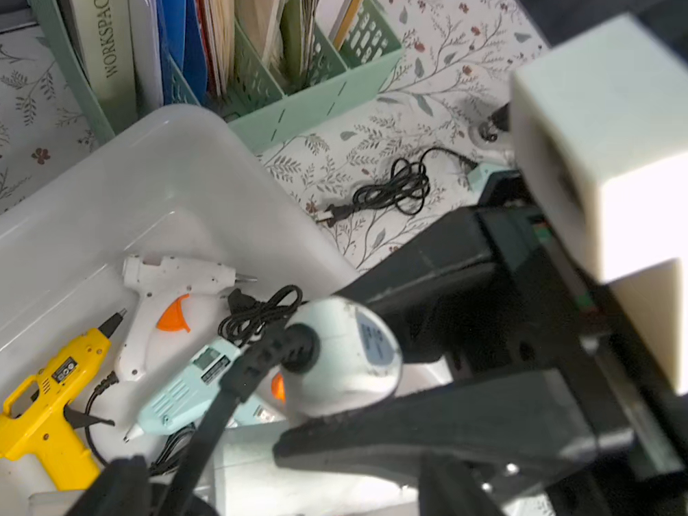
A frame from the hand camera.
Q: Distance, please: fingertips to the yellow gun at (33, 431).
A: around 336 mm
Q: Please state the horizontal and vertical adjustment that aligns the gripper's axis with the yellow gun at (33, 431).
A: 187 mm to the left; 209 mm down
